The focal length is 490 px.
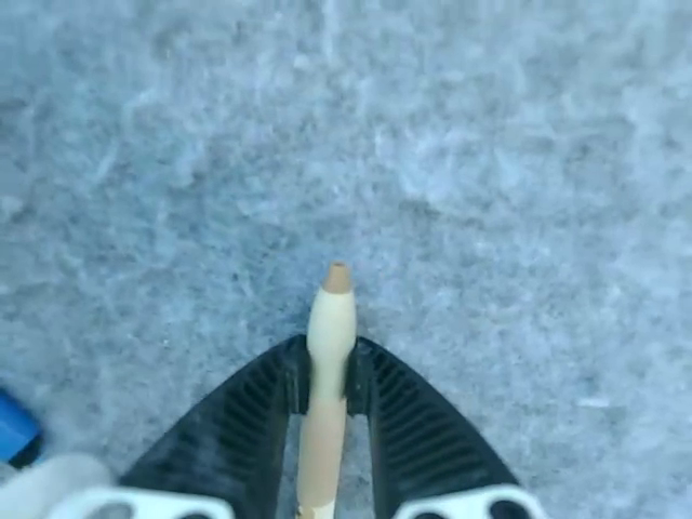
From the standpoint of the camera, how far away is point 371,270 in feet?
0.375

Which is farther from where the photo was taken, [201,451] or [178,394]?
[178,394]

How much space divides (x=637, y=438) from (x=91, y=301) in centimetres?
14.4

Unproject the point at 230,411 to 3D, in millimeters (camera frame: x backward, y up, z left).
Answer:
(-96, -30, 25)

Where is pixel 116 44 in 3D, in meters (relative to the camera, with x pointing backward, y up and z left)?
(-0.100, 0.044, 0.050)

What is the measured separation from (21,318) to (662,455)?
17.0cm

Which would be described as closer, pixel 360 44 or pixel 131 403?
pixel 360 44

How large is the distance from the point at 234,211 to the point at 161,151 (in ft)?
0.065

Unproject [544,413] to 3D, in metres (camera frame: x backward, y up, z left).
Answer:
(-0.127, -0.040, -0.048)

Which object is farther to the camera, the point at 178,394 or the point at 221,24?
the point at 178,394

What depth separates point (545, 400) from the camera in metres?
0.125

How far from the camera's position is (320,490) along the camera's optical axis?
0.126 meters

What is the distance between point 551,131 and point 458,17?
29 mm

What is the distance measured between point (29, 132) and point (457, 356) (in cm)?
11.1

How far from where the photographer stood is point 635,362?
0.394 ft

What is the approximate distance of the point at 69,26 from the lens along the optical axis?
0.099 m

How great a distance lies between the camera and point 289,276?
0.379 feet

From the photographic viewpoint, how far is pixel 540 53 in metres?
0.096

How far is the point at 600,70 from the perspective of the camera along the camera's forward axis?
9.6 cm

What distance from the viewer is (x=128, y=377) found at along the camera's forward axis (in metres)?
0.128
